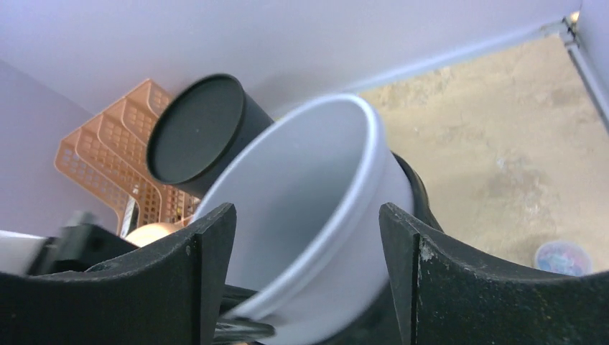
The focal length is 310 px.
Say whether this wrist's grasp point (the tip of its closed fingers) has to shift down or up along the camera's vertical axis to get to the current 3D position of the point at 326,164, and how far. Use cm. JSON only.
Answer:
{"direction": "up", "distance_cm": 2.8}

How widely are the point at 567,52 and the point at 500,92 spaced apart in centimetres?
13.2

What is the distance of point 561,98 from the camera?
0.540 m

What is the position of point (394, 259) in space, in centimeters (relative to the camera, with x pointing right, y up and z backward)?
(3.4, -3.3, -12.3)

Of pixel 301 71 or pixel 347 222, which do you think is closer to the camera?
pixel 347 222

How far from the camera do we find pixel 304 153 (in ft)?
1.013

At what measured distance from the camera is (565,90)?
0.542 meters

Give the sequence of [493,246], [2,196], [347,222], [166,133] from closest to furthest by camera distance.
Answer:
[347,222], [493,246], [166,133], [2,196]

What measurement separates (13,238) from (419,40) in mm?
714

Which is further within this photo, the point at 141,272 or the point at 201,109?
the point at 201,109

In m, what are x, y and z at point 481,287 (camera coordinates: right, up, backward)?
(0.034, -0.022, -0.061)

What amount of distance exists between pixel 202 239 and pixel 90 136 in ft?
2.806

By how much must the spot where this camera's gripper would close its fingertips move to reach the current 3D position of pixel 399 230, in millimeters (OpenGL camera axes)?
(35, -4, 33)

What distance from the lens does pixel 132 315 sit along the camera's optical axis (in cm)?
6.3

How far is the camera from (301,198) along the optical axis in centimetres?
32.7

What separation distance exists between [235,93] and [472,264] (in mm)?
532

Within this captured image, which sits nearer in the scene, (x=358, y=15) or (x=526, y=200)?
(x=526, y=200)

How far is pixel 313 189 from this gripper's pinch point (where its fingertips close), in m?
0.173

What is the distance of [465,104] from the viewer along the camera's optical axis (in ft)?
2.031

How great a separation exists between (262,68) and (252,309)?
25.76 inches

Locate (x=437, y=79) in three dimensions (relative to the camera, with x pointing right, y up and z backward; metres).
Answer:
(0.278, 0.212, -0.673)

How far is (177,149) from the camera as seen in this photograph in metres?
0.574

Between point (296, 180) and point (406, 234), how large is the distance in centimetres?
22.1

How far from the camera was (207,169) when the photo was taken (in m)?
0.502

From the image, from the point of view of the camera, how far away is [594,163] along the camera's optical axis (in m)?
0.477

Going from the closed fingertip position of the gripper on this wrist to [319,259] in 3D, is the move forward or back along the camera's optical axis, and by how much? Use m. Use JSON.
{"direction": "forward", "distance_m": 0.035}

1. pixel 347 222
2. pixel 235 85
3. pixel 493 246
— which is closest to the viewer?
pixel 347 222
